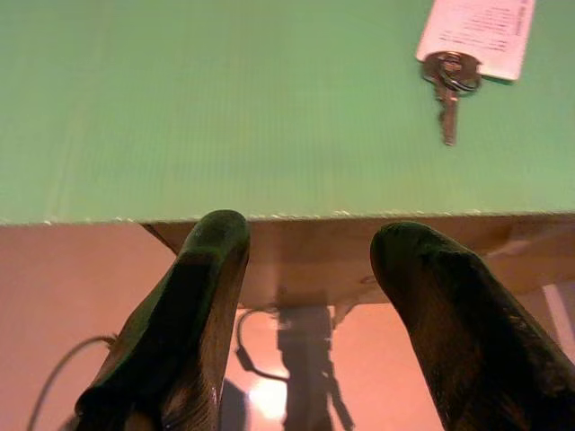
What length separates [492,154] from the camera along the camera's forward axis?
0.550 feet

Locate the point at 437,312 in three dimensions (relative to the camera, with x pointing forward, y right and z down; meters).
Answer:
(0.071, 0.029, 0.020)

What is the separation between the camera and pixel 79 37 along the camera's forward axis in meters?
0.196

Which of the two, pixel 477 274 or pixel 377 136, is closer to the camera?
pixel 477 274

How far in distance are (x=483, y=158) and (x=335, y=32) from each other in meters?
0.100

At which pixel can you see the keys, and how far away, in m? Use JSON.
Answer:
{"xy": [448, 85], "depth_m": 0.176}

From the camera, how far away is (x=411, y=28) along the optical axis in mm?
193

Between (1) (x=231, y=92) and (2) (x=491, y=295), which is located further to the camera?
(1) (x=231, y=92)

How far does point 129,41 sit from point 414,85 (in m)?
0.151

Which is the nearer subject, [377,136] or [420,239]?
[420,239]

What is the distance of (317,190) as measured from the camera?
162 millimetres

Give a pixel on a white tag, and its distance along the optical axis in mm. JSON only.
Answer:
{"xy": [476, 30], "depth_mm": 185}

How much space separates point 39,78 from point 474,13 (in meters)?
0.230

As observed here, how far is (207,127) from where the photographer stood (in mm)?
175

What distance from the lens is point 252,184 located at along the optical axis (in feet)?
0.539

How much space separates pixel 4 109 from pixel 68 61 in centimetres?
3.9

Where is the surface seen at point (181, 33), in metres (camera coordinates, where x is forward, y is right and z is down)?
(0.195, -0.058, -0.097)

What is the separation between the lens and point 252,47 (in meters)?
0.191

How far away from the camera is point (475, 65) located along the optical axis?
0.178 meters
